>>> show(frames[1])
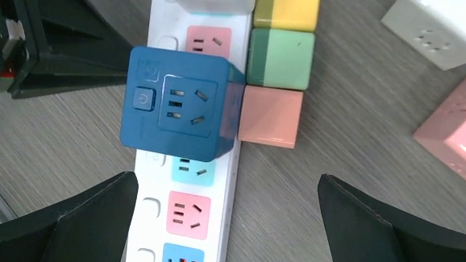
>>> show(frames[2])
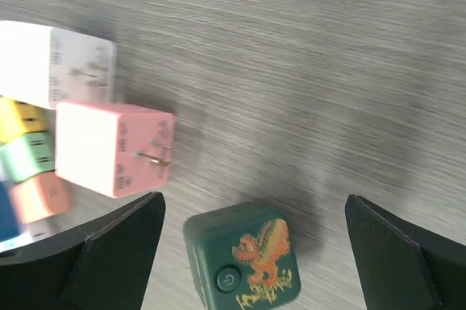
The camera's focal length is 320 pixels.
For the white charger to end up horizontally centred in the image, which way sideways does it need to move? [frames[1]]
left
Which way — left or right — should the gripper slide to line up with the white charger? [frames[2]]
left
